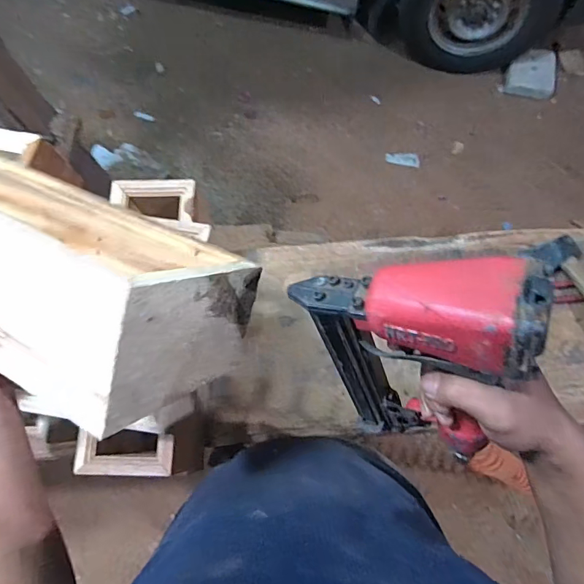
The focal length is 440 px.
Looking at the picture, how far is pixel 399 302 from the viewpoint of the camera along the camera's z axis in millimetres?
268

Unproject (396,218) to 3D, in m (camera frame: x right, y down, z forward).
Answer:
(0.443, -0.309, 1.868)

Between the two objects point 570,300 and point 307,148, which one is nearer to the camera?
point 570,300

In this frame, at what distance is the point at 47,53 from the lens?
2195 mm

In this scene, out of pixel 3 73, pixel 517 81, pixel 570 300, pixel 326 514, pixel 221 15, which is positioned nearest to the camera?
pixel 326 514

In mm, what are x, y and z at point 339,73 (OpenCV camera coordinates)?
(229, -1041, 2154)

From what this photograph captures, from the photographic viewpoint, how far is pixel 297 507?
1.106 feet

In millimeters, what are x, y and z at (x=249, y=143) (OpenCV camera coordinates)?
(-194, -687, 2100)

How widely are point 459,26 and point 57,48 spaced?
1862 mm

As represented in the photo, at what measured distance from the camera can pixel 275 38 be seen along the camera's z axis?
2.224 meters

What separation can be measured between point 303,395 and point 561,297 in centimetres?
57.5

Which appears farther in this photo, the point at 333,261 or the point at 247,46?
the point at 247,46

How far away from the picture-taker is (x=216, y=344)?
36.7 cm

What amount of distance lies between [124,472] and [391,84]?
1.997m

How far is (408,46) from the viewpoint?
2056 mm

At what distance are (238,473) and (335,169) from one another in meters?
1.769

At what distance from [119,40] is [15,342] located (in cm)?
233.9

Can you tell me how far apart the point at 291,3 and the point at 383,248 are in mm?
1775

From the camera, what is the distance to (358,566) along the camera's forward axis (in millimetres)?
266

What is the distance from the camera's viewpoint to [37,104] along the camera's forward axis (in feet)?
4.074

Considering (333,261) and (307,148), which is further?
(307,148)

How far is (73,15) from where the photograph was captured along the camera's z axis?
2262mm

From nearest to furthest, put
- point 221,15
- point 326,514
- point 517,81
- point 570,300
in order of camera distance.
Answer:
point 326,514, point 570,300, point 517,81, point 221,15
